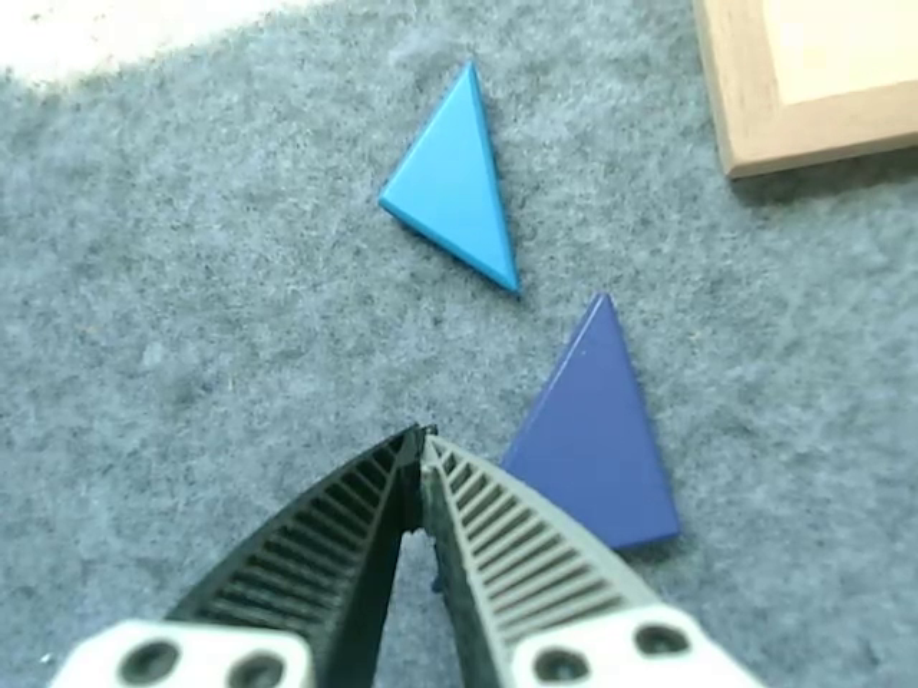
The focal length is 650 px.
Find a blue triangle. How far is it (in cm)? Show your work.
Pixel: (441, 192)
Endpoints: (378, 200), (495, 177)
Apparent size = sqrt((495 - 378)^2 + (200 - 177)^2) = 119 px
True size ≈ 2.4 cm
Depth = focal length * true size / apparent size = 650 * 2.4 / 119 = 13.1 cm
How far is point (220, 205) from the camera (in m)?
0.15
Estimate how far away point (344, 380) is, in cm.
14.0
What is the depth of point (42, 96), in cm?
16.0
